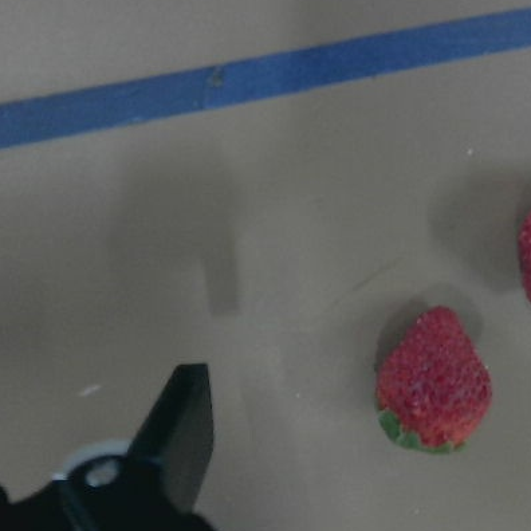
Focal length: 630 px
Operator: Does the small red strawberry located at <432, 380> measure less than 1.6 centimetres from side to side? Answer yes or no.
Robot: no
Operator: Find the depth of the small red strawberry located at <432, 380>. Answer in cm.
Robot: 16.6
